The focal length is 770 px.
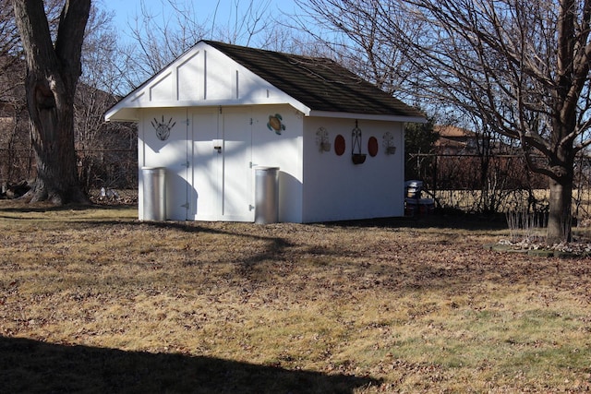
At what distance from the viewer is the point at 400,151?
17.4 m

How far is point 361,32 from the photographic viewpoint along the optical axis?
33.0ft

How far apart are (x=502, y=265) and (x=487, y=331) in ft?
11.5

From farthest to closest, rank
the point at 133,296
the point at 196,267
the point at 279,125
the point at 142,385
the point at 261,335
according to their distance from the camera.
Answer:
the point at 279,125 > the point at 196,267 > the point at 133,296 > the point at 261,335 > the point at 142,385

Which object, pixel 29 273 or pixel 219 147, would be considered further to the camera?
pixel 219 147

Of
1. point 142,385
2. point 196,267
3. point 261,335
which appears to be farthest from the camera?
point 196,267

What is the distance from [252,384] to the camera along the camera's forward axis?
628 cm

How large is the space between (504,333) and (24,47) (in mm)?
15865

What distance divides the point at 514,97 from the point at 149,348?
566 cm

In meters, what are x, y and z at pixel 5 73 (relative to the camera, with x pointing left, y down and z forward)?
(10.49, -4.47, 27.88)

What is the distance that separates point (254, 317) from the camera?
7969 millimetres

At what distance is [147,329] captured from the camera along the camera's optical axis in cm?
766

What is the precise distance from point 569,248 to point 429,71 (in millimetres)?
3570

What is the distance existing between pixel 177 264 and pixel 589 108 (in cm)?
599

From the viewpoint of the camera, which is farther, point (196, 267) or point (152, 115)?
point (152, 115)

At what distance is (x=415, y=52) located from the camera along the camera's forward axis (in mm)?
9891

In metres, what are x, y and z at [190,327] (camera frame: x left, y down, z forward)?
(1.05, 1.30, 7.71)

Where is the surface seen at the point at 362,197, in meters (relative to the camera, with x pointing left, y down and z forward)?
(-1.43, 0.02, 16.45)

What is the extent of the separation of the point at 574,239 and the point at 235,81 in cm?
684

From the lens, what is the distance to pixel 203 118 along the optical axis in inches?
617

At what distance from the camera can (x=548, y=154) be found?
11328 mm

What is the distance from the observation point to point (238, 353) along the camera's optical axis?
6.96 metres
